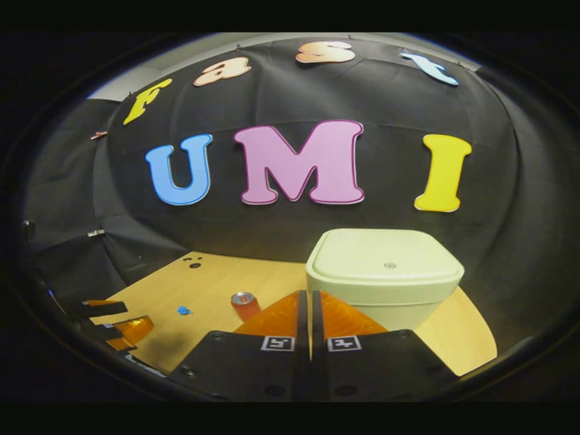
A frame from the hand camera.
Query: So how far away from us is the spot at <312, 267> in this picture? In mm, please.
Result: Roughly 227 millimetres
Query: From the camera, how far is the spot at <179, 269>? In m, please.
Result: Roughly 0.693 metres
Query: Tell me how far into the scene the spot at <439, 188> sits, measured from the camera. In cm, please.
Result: Roughly 40.4 centimetres
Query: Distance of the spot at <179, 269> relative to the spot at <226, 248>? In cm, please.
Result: Roughly 27.5 centimetres
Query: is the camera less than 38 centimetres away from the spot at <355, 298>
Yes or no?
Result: Yes
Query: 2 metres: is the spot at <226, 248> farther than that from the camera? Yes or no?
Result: No
